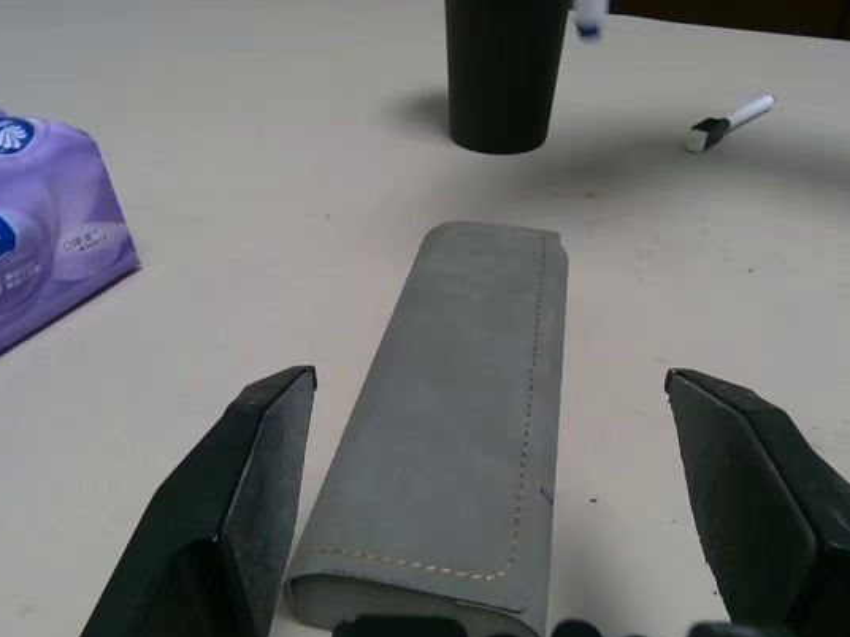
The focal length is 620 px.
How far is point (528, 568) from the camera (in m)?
0.137
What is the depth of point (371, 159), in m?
0.360
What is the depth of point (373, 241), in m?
0.288
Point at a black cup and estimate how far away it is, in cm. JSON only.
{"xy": [506, 38], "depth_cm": 32.1}
